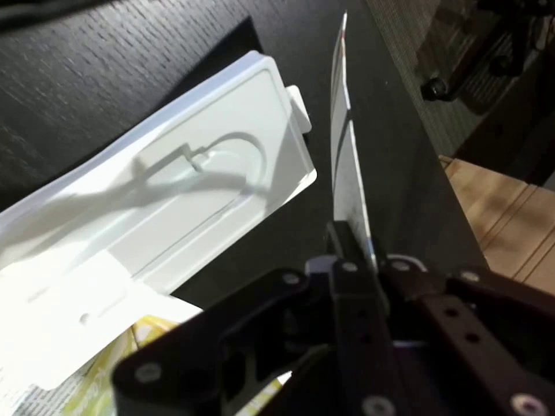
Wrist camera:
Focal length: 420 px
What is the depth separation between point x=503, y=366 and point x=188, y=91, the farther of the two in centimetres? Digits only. 15.7
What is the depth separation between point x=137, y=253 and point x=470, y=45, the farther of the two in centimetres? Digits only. 120.5
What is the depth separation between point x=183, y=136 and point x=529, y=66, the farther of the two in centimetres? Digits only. 146.4
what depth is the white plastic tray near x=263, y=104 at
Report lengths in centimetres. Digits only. 25.7
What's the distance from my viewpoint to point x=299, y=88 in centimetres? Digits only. 27.4
